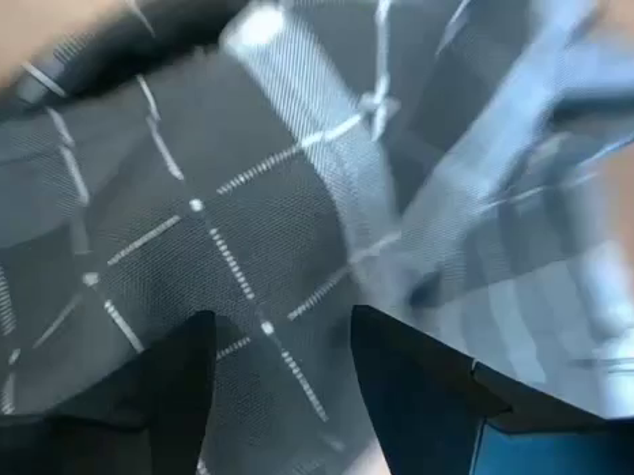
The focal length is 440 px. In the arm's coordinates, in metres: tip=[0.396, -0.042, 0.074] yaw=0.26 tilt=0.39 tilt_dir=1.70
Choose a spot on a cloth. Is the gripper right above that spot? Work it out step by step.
Cloth: at (221, 233)
Spot straight below the gripper: (289, 323)
Error right in the picture ≈ -0.018 m
Error up in the picture ≈ 0.023 m
Picture right, in the arm's axes = (cos(yaw), sin(yaw)) = (cos(0.26), sin(0.26)) = (0.966, 0.257)
Picture up, in the arm's axes = (-sin(yaw), cos(yaw)) = (-0.257, 0.966)
Move = error right × picture right + error up × picture up = -0.018 × (0.966, 0.257) + 0.023 × (-0.257, 0.966) = (-0.023, 0.018) m
Target = tip + move = (0.396, -0.042) + (-0.023, 0.018) = (0.373, -0.024) m
Distance to move = √((-0.023)² + 0.018²) = 0.029 m
Lined up (within 0.02 m)? 0.029 ≥ 0.02, so no
